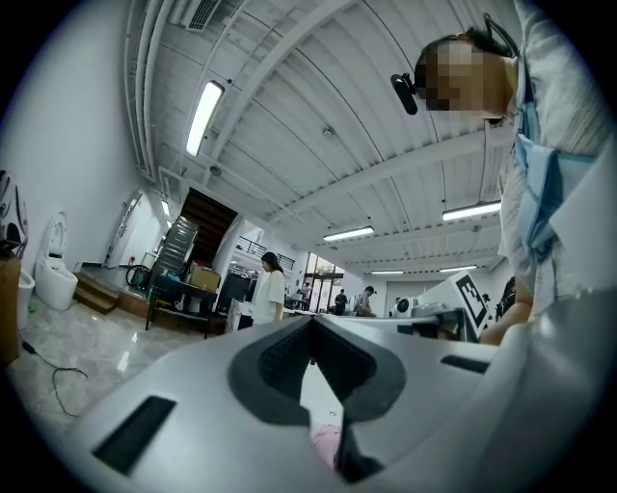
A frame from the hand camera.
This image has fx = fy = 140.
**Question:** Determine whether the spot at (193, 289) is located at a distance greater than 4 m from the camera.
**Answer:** No.

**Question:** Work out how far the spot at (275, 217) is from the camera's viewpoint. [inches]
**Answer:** Depth: 132.5 in.

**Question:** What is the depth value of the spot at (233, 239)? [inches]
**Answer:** It's about 123.7 in away.

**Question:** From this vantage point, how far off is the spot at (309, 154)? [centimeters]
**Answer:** Depth: 181.7 cm.

